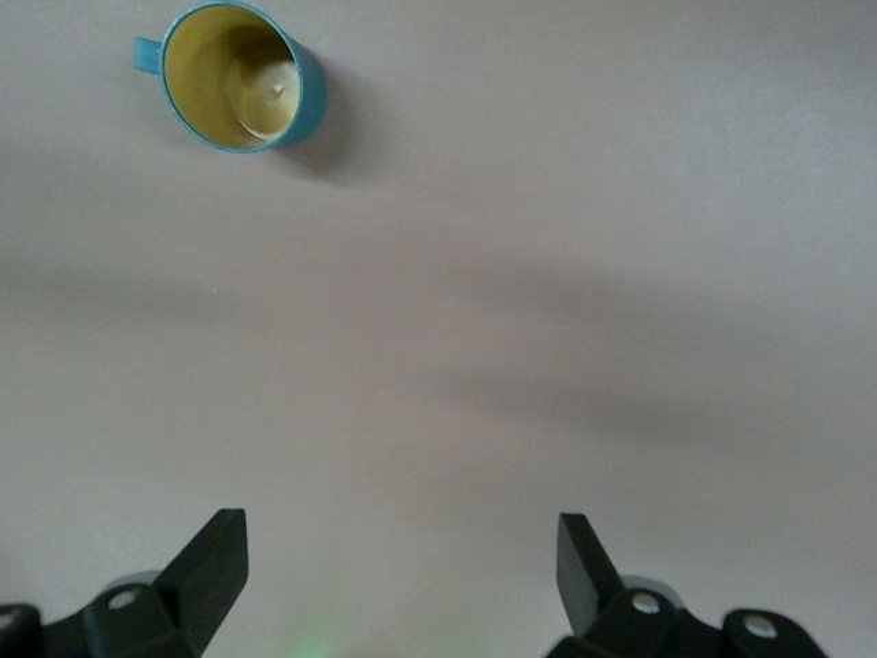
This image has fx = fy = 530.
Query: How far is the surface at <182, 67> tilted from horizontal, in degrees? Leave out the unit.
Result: 89
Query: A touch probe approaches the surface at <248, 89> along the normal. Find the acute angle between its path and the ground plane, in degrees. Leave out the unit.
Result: 86
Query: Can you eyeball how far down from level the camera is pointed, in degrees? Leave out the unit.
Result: 70
